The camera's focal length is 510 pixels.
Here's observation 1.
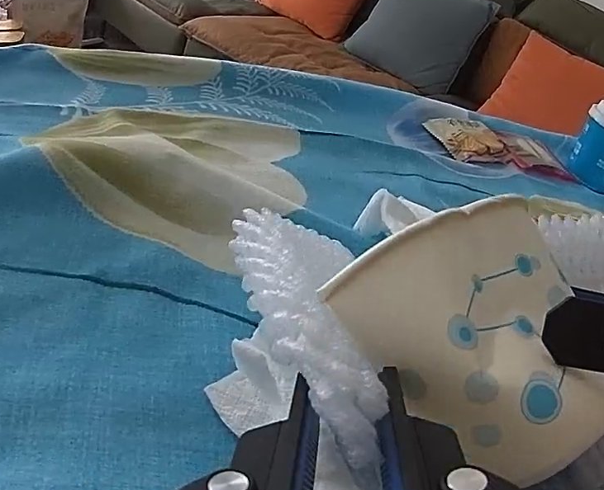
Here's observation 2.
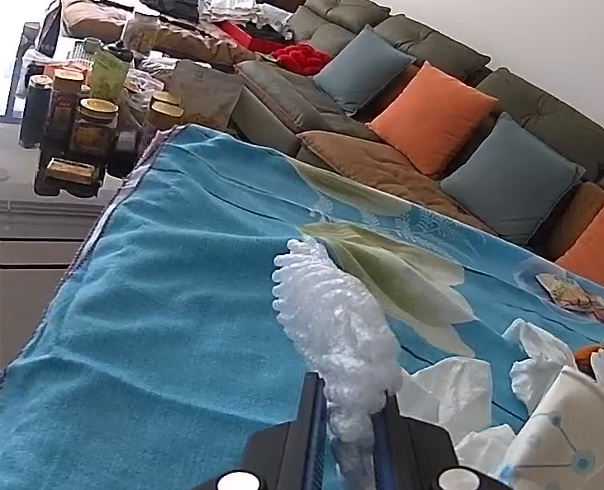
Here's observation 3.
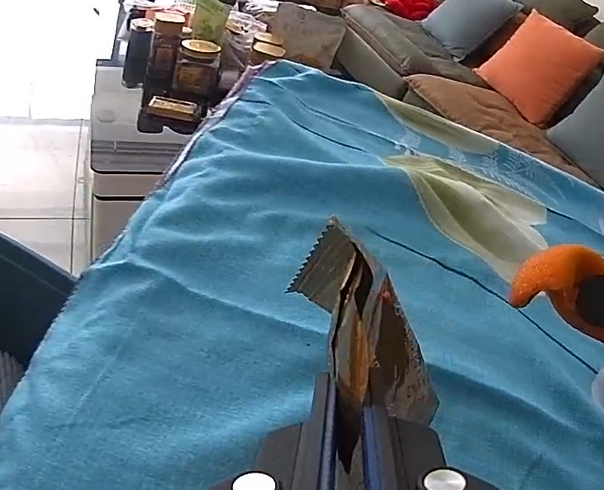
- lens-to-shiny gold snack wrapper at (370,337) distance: 123mm
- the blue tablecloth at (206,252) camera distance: 249mm
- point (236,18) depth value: 1112mm
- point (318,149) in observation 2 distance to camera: 1731mm
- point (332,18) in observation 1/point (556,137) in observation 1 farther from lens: point (332,18) in observation 1
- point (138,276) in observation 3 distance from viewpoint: 223mm
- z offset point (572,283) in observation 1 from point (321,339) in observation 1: 54mm
